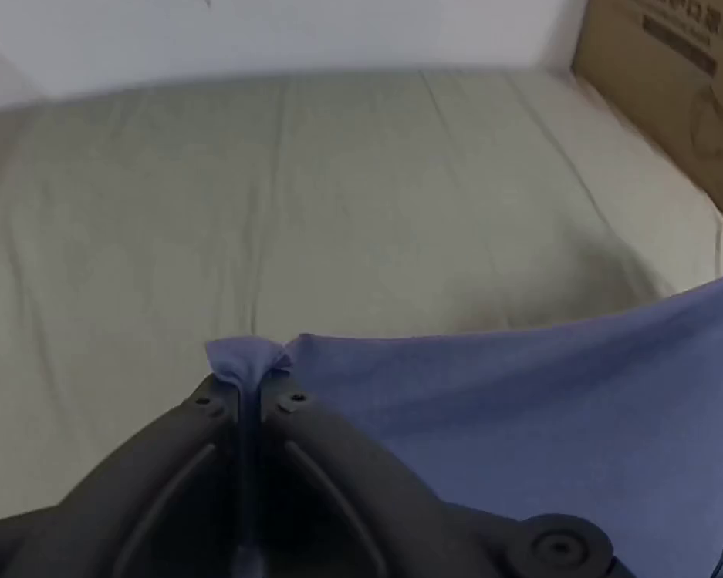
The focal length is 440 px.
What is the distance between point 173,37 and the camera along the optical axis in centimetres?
65.6

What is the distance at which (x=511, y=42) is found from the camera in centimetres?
88.5

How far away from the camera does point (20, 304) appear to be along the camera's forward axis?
1.243ft

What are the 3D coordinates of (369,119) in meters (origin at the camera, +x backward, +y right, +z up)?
(-0.695, 0.022, 0.277)

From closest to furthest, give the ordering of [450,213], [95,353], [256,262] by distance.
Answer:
[95,353] < [256,262] < [450,213]

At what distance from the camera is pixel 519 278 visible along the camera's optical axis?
508 mm

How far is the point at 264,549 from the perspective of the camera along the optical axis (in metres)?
0.104

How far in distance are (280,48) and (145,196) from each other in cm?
43.7

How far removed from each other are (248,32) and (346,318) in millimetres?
594

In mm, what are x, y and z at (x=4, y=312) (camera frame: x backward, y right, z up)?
(-368, -378, -46)

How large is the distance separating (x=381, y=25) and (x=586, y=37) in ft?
1.864

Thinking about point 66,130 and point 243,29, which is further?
point 243,29

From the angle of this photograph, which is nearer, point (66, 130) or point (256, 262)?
point (256, 262)

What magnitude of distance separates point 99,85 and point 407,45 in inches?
25.32

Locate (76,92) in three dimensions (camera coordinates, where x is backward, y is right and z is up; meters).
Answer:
(-0.664, -0.549, 0.376)

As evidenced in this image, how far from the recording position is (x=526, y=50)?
914 millimetres

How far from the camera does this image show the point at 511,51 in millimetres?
903

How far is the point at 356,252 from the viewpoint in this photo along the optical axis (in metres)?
0.501

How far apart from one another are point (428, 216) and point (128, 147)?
1.499 feet

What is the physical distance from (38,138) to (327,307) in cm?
58.8

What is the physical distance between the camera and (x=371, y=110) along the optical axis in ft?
2.345

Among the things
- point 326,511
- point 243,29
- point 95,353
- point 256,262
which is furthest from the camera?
point 243,29

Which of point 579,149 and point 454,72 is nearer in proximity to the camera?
point 579,149
